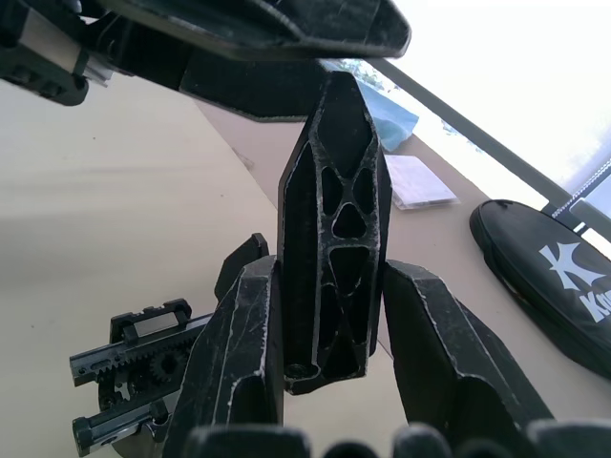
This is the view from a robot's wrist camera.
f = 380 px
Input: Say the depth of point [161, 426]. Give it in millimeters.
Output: 137 millimeters.
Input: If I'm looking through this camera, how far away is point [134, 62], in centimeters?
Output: 11.1 centimeters.
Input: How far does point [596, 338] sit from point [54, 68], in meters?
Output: 0.455 meters.
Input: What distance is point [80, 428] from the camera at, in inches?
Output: 4.8 inches.
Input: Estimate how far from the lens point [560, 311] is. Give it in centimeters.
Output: 37.4 centimeters.
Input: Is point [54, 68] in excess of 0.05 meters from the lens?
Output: Yes.
